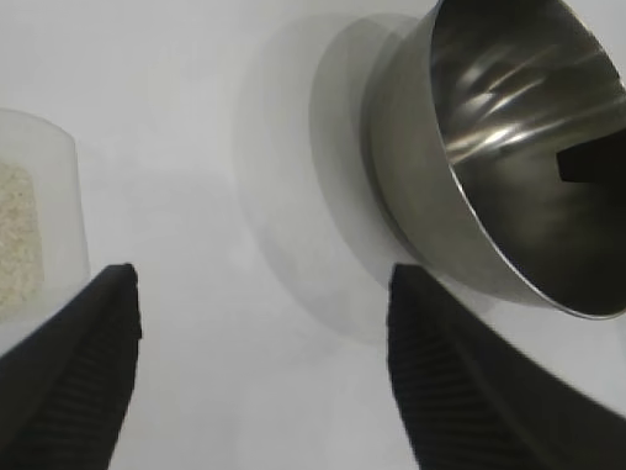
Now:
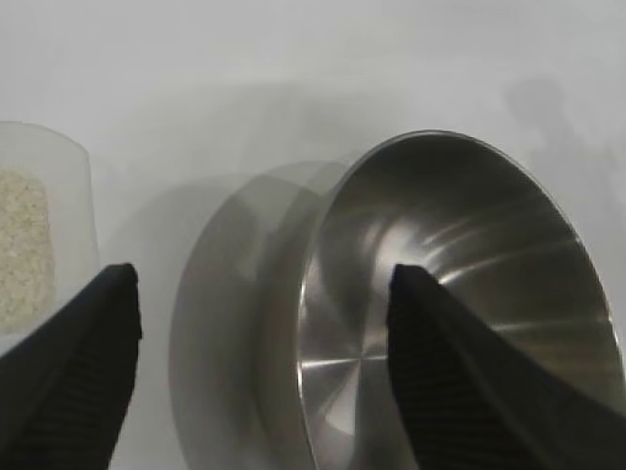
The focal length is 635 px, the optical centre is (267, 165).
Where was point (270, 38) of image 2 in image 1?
[259, 23]
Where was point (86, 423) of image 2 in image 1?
on the gripper
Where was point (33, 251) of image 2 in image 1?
[20, 239]
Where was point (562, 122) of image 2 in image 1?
hidden
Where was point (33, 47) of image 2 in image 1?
[18, 33]
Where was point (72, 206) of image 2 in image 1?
[59, 194]
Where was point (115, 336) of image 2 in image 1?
on the gripper
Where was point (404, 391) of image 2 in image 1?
on the gripper
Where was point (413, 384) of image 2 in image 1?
on the gripper
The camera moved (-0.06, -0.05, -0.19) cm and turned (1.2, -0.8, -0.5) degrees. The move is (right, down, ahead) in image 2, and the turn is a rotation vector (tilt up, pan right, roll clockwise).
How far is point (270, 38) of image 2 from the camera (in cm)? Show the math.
Match in image 1: (259, 23)
Lens distortion: small
With the camera's turn undone = (259, 23) rotated by (-1.2, 0.8, 0.5) degrees = (269, 37)
Disparity in x = 269 - 270 = -1 px, too small to triangulate
Estimated depth ≈ 39.7 cm
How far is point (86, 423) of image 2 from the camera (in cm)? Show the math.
Match in image 1: it moves with the camera, so can't triangulate
Estimated depth ≈ 9.0 cm
